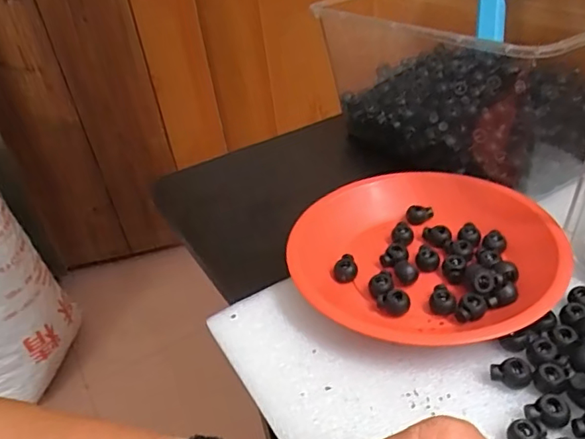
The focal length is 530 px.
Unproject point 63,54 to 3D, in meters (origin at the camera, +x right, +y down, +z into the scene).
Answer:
(-0.540, -0.390, 1.265)

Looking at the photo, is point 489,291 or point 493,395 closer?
point 493,395

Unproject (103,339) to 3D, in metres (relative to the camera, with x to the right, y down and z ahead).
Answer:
(-0.526, 0.333, 1.488)

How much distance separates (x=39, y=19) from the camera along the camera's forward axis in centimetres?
120.5

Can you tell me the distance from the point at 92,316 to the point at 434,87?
129.0 cm

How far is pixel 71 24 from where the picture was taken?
1230 mm

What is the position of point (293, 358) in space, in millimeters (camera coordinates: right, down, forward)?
(1, 90, 339)

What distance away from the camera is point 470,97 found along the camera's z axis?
505 millimetres

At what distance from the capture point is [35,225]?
1581 millimetres

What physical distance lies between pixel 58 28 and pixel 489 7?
1012mm

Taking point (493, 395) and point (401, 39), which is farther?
point (401, 39)

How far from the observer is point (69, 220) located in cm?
159.6

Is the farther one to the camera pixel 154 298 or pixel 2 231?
pixel 154 298

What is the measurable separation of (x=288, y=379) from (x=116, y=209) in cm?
138.5

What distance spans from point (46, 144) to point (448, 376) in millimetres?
1394

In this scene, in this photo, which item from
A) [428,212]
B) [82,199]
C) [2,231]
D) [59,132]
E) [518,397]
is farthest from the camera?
[82,199]

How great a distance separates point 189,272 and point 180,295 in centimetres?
7.0

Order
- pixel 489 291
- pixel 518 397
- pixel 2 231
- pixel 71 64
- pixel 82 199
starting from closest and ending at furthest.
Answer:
pixel 518 397, pixel 489 291, pixel 2 231, pixel 71 64, pixel 82 199

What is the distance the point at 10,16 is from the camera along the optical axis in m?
1.178

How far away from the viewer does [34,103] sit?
134.5cm

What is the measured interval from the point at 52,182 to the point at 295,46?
0.814 meters

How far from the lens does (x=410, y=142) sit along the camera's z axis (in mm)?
520

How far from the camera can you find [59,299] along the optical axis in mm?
1271
